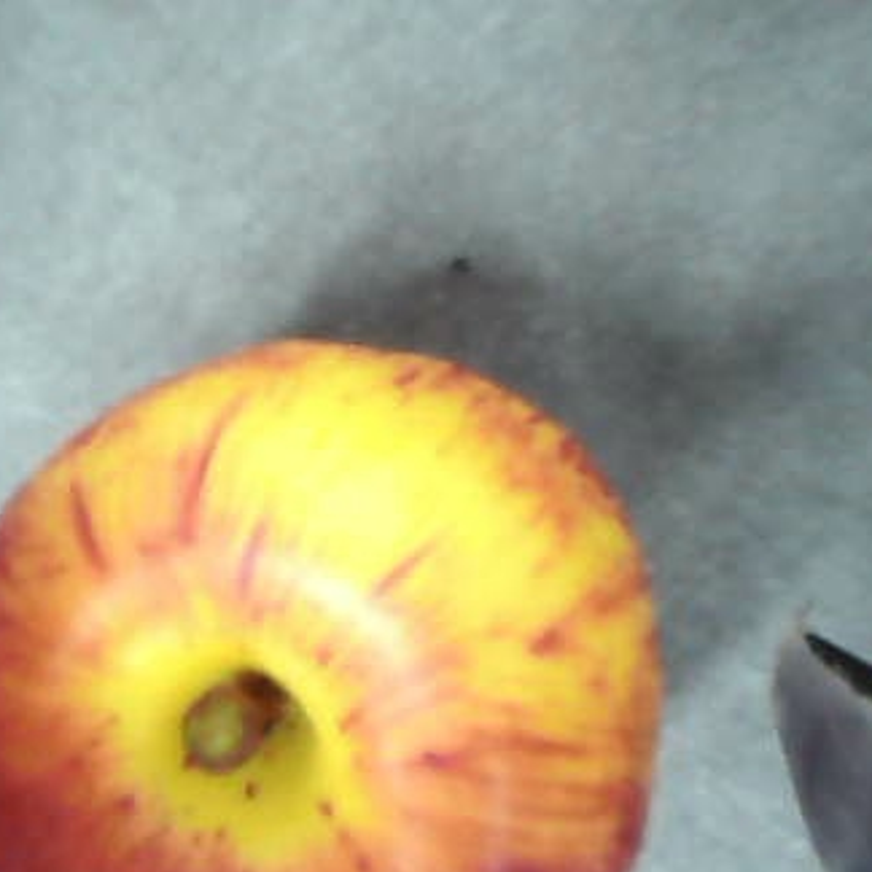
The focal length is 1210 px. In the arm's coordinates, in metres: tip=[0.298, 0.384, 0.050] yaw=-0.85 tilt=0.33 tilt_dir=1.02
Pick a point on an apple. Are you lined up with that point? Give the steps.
Apple: pixel (300, 655)
Spot straight below the gripper: (370, 658)
Error right in the image ≈ -0.003 m
Error up in the image ≈ 0.009 m
Image right, in the arm's axes = (cos(yaw), sin(yaw)) = (cos(-0.85), sin(-0.85)) = (0.660, -0.751)
Image up, in the arm's axes = (-sin(yaw), cos(yaw)) = (0.751, 0.660)
Move = error right × image right + error up × image up = -0.003 × (0.660, -0.751) + 0.009 × (0.751, 0.660) = (0.005, 0.008) m
Goal = tip + move = (0.298, 0.384) + (0.005, 0.008) = (0.303, 0.392) m
Length of the move = √(0.005² + 0.008²) = 0.009 m
Lined up (within 0.02 m)? 0.009 < 0.02, so yes
